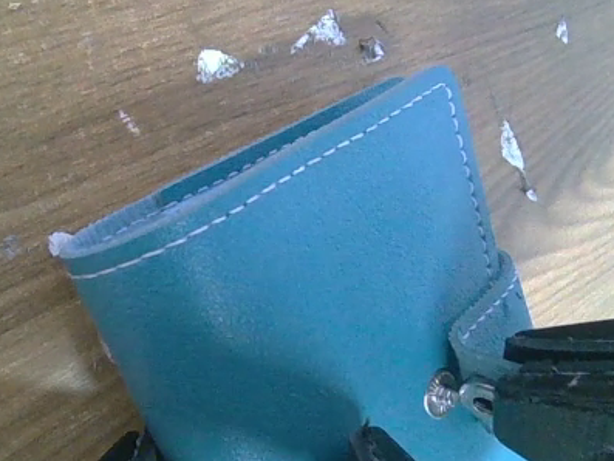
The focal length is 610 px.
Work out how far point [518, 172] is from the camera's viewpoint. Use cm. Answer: 15.2 centimetres.
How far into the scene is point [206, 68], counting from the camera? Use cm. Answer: 9.9 centimetres.
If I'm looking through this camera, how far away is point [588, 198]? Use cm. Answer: 17.2 centimetres.
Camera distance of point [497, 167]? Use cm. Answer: 14.7 centimetres.
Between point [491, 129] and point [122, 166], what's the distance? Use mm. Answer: 90 millimetres.
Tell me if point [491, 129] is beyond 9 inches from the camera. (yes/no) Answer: No.
